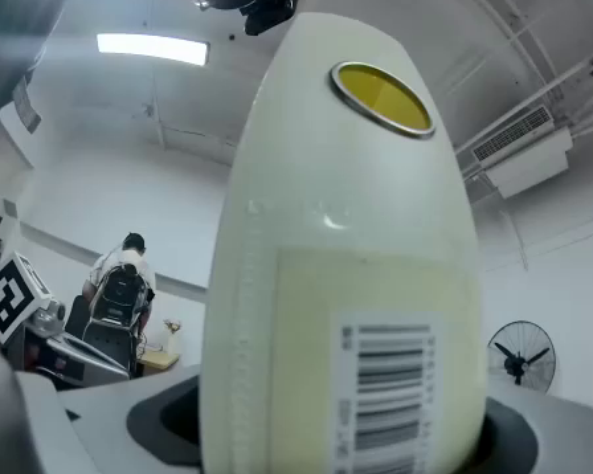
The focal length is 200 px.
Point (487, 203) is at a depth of 1.93 m.
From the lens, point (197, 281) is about 1.95 m away.
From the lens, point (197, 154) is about 2.54 m away.
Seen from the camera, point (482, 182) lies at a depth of 1.84 m.
